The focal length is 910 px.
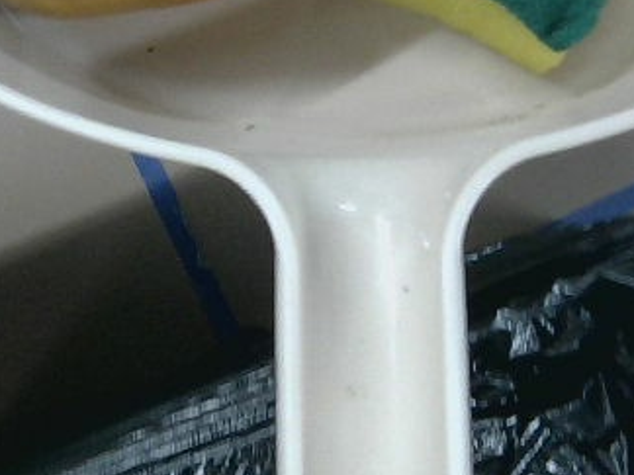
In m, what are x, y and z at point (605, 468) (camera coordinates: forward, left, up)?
(0.336, -0.107, -0.086)

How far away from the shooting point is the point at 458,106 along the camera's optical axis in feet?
0.67

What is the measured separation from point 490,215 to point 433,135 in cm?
18.5

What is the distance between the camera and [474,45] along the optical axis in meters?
0.20

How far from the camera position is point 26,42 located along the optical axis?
0.658 feet

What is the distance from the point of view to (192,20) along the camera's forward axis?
0.21 m

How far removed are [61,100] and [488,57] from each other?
0.308ft

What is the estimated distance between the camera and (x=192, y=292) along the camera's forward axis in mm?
369

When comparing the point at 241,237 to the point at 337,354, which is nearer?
the point at 337,354

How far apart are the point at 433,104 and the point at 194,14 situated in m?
0.06

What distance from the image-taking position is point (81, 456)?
10.54 inches

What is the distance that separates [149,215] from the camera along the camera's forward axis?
1.206ft

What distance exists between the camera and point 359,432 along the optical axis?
0.467 ft

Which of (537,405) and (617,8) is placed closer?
(617,8)

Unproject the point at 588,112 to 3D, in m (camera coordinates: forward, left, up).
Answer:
(0.170, -0.050, 0.023)

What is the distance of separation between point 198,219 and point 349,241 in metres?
0.23

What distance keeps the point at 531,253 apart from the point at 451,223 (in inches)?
5.36

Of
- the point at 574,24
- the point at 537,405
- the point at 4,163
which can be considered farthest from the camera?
the point at 4,163

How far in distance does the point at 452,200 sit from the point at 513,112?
0.204 feet

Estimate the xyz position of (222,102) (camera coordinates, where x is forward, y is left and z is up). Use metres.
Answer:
(0.206, 0.021, 0.030)

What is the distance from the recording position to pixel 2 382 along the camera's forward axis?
0.36 meters

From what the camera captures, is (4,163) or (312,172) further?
(4,163)

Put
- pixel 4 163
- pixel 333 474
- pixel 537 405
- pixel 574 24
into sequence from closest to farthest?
pixel 333 474, pixel 574 24, pixel 537 405, pixel 4 163
